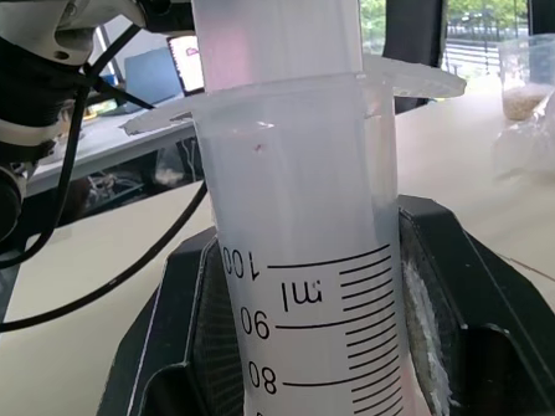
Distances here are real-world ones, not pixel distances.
the point at <291, 222> to the point at <71, 140> dist ... 226 millimeters.
distance between the point at <534, 78> and the point at <224, 325> ... 592 millimeters.
distance from camera to the point at <340, 222> ... 75 millimeters.
camera depth of the point at <534, 78> ... 560 millimeters.
